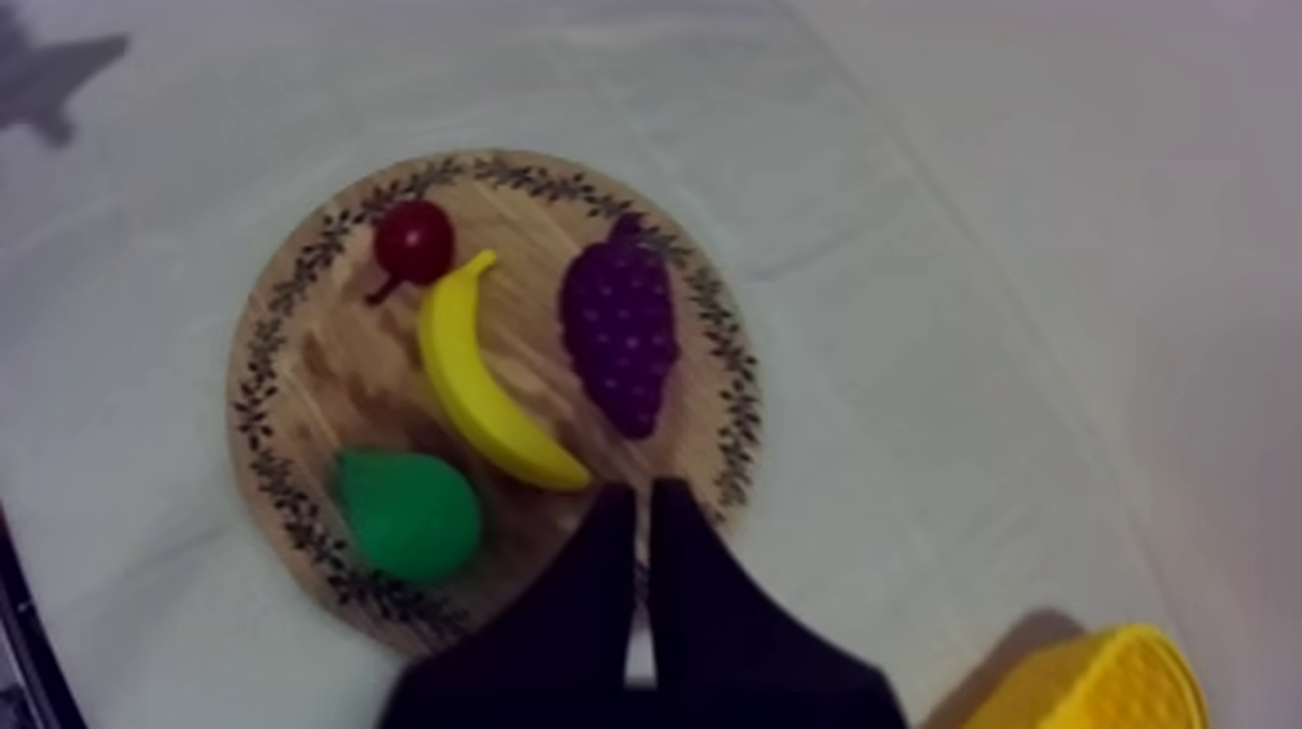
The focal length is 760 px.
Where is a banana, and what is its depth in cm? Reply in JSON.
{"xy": [491, 421], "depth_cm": 37.0}
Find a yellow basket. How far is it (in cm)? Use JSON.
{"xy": [1082, 677], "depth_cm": 34.1}
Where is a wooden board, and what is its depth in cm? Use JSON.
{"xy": [328, 388], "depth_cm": 38.2}
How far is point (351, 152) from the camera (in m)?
0.430
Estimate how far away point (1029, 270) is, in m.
0.531
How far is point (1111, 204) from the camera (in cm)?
45.3
